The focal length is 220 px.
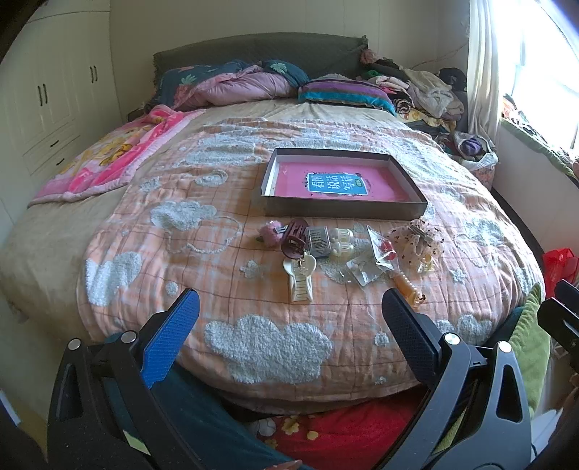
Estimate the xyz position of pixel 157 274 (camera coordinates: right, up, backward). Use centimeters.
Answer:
(-19.7, -6.7, -28.9)

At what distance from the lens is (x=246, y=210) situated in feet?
1.286

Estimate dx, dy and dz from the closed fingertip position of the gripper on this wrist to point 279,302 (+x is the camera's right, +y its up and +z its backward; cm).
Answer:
(-1.2, -5.5, -13.7)

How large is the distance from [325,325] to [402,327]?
176 millimetres

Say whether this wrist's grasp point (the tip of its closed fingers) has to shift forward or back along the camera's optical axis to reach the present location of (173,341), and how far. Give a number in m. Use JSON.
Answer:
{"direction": "back", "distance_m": 0.052}

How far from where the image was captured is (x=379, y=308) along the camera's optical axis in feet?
0.837

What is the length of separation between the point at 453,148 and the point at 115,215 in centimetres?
190.7

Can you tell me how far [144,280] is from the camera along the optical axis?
278mm

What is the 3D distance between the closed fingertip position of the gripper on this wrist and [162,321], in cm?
7.5

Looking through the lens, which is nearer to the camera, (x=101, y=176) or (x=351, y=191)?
(x=351, y=191)

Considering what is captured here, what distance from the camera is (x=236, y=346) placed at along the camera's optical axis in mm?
234

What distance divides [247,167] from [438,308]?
48.7 centimetres

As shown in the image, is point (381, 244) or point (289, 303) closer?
point (289, 303)

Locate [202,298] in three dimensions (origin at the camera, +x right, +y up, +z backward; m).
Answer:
(-0.114, -0.090, -0.268)

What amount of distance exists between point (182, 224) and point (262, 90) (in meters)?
1.232

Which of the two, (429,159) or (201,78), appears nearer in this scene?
(429,159)

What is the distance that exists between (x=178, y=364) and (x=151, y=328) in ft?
0.760

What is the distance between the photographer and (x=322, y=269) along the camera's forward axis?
0.989ft

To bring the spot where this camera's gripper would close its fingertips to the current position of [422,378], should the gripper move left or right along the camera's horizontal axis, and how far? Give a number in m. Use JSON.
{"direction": "right", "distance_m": 0.052}

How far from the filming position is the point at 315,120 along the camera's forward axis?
80.8 cm

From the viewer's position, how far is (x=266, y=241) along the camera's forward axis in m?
0.316

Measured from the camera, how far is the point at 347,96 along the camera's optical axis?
1134 millimetres

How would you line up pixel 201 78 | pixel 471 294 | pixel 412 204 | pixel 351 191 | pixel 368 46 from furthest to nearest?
pixel 368 46 > pixel 201 78 > pixel 351 191 > pixel 412 204 > pixel 471 294

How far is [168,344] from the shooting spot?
0.245 feet

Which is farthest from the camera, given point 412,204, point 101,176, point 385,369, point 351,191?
point 101,176

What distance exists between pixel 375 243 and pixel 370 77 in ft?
6.051

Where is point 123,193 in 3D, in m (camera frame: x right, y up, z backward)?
(-0.434, 0.096, -0.461)
